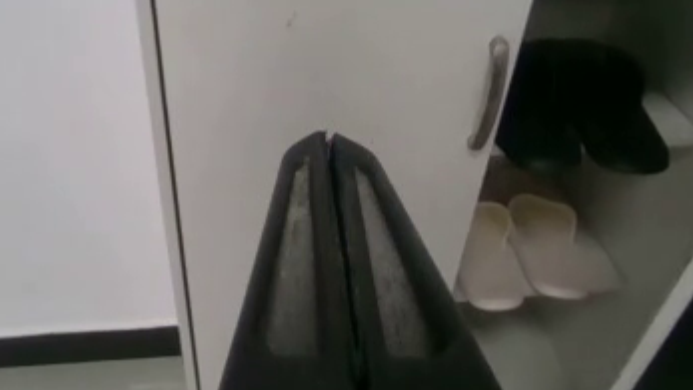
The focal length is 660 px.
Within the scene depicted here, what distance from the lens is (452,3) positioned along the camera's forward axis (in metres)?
0.455

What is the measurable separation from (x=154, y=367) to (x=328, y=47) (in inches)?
31.18

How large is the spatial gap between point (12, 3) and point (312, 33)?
1.394 ft

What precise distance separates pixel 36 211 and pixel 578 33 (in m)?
0.738

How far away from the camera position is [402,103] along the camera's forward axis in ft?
1.635

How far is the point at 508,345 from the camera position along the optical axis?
1.030 metres

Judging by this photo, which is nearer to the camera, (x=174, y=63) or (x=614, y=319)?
(x=174, y=63)

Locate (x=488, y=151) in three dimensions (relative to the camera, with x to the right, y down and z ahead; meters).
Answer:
(0.112, -0.036, 0.544)

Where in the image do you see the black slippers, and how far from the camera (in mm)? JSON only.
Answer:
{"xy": [594, 107], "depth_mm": 707}

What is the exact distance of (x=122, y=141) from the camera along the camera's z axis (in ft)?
2.654

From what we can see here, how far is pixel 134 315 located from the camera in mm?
1019

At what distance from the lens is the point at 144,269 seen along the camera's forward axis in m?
0.959

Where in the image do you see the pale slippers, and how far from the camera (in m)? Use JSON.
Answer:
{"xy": [532, 247], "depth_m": 0.856}

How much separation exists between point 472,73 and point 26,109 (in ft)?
1.785

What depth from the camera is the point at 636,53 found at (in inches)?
31.23

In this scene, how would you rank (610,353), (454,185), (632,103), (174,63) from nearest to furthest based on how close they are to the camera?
1. (174,63)
2. (454,185)
3. (632,103)
4. (610,353)

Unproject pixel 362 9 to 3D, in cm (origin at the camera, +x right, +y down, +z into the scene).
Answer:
(0.9, -12.4, 44.0)

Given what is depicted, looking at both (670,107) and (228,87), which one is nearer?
(228,87)

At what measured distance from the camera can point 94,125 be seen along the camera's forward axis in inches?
30.96
